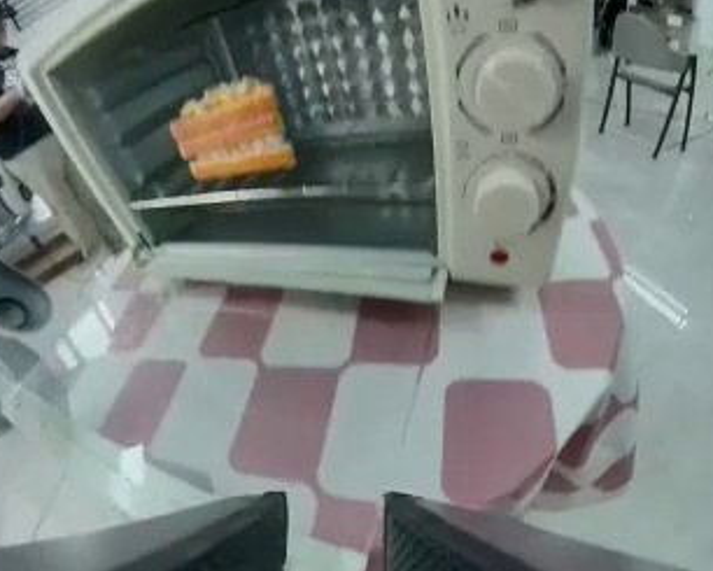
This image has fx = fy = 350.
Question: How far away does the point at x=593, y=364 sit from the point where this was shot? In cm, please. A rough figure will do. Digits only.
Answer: 21

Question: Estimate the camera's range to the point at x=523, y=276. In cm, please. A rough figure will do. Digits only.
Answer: 24

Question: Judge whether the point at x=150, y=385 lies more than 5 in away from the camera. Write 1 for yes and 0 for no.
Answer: 1

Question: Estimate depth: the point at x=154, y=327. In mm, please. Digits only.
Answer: 317

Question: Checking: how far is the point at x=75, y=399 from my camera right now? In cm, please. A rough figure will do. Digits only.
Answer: 27

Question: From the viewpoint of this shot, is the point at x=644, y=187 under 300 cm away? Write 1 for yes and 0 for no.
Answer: 1

